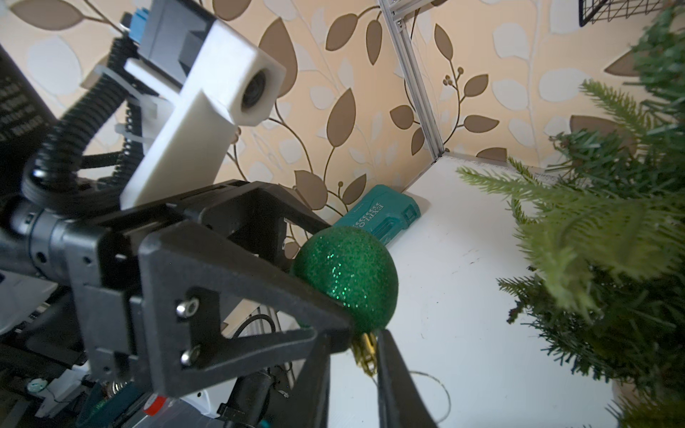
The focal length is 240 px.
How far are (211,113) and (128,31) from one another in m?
0.05

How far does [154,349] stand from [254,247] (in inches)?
2.98

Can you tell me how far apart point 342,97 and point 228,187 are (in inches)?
23.67

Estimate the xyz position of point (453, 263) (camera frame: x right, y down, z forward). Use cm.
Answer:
(22.8, 10.7, 51.6)

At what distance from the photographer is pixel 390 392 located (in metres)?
0.07

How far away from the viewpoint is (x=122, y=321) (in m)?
0.10

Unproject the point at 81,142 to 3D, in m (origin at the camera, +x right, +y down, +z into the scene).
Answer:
(-0.114, -0.027, 0.103)

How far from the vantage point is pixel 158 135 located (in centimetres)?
11.7

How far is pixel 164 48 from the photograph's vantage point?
0.341ft

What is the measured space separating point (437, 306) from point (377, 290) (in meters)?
0.41

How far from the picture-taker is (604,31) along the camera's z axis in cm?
37.1

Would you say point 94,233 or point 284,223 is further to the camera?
point 284,223

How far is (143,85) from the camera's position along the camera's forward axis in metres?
0.11

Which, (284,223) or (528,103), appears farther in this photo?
(528,103)

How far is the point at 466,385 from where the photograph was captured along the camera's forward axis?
367mm

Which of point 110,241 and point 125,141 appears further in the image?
point 125,141

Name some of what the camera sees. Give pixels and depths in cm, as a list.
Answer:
- glittery green ball (346, 276): 11.6 cm

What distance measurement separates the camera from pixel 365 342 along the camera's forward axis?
114 mm
